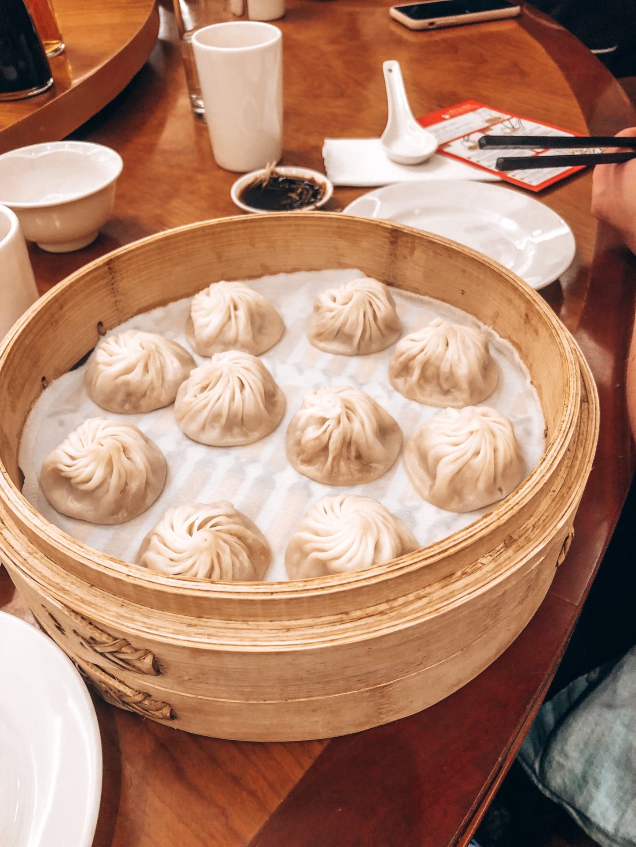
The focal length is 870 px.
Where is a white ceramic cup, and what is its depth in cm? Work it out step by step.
Pixel: (243, 91)
Edges: (234, 22), (249, 169)
Apparent size = √((249 - 234)² + (169 - 22)²) = 148 px
Actual size ≈ 9.7 cm
Distance from the camera = focal length × actual size / apparent size = 870 × 9.7 / 148 = 57.0 cm
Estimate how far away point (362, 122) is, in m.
0.667
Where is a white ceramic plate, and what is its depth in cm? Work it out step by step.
Pixel: (481, 223)
Edges: (364, 195), (574, 251)
Apparent size = √((574 - 364)² + (251 - 195)²) = 217 px
Actual size ≈ 13.4 cm
Distance from the camera = focal length × actual size / apparent size = 870 × 13.4 / 217 = 53.7 cm
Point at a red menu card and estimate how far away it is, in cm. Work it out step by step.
Pixel: (495, 122)
Edges: (417, 118), (580, 169)
Apparent size = √((580 - 417)² + (169 - 118)²) = 171 px
Actual size ≈ 12.6 cm
Distance from the camera = focal length × actual size / apparent size = 870 × 12.6 / 171 = 64.1 cm
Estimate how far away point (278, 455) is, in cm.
43.0
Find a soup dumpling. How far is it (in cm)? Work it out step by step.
Pixel: (346, 538)
Edges: (285, 553), (405, 526)
Apparent size = √((405 - 285)² + (553 - 526)²) = 123 px
Actual size ≈ 5.4 cm
Distance from the camera = focal length × actual size / apparent size = 870 × 5.4 / 123 = 38.2 cm
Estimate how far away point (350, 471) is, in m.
0.418
